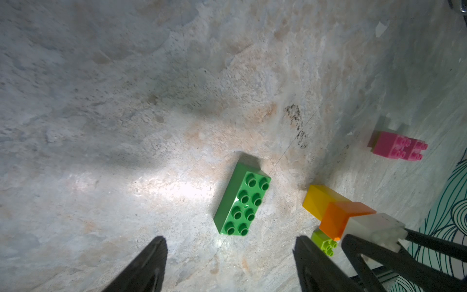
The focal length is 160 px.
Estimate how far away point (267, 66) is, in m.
0.144
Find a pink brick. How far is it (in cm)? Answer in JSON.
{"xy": [391, 142], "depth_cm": 22.1}
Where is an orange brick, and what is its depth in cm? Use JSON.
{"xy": [341, 210], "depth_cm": 17.0}
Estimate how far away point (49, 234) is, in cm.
11.6
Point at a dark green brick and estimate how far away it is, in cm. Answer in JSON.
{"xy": [248, 184], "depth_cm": 14.6}
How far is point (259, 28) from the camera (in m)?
0.131
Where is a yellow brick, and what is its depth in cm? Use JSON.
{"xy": [320, 195], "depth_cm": 20.4}
